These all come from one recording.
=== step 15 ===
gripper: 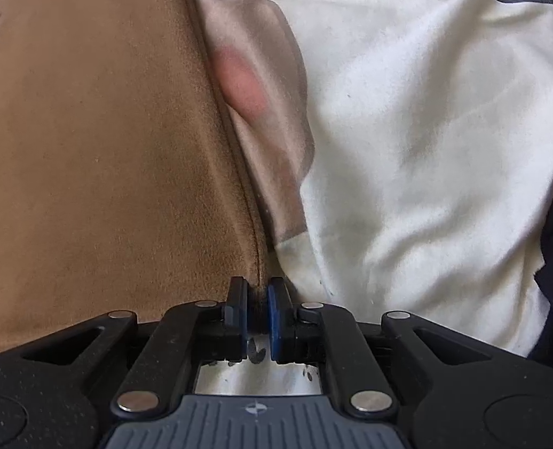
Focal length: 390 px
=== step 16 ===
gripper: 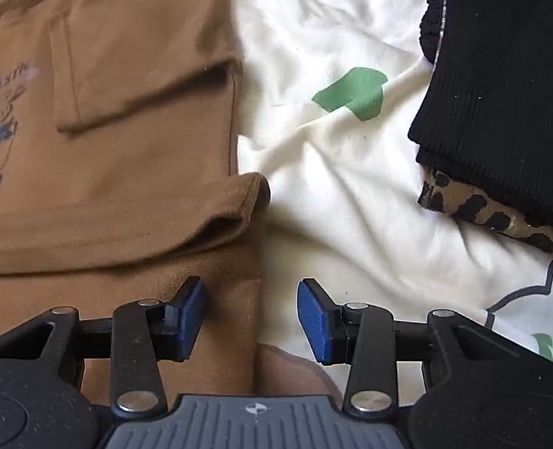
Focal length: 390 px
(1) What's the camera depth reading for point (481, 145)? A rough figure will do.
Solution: Approx. 157 mm.
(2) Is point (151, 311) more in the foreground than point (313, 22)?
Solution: Yes.
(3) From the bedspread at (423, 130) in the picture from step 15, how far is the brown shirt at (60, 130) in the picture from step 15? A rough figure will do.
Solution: Approx. 191 mm.
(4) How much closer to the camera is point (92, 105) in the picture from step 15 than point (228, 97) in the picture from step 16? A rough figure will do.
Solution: 34 mm.
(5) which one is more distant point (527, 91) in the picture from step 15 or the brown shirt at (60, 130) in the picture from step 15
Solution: The brown shirt at (60, 130) in the picture from step 15.
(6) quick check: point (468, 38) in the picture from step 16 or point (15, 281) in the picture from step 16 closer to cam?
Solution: Point (468, 38) in the picture from step 16.
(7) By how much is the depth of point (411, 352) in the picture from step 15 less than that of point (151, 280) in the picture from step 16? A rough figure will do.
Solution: 92 mm.
